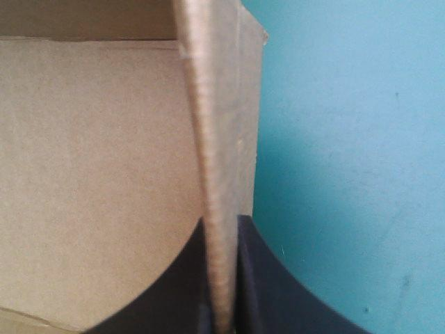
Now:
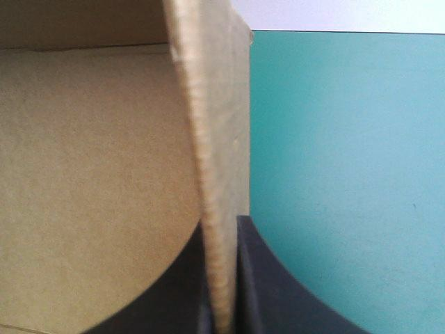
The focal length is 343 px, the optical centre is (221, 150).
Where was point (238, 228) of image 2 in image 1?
on the gripper
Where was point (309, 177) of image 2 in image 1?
[271, 65]
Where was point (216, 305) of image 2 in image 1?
moved
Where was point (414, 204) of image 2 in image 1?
[399, 92]
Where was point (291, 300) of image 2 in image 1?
on the gripper
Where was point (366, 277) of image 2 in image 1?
[333, 181]
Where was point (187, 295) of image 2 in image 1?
on the gripper
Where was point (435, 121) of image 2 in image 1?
out of view
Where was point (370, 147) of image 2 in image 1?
[351, 18]
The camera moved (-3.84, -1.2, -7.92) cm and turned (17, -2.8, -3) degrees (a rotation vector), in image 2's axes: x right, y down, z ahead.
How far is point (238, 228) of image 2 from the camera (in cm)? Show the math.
In image 1: it moves with the camera, so can't triangulate
Depth: about 10.7 cm
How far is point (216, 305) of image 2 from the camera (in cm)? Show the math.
In image 1: it moved, so can't triangulate
Depth: about 8.6 cm
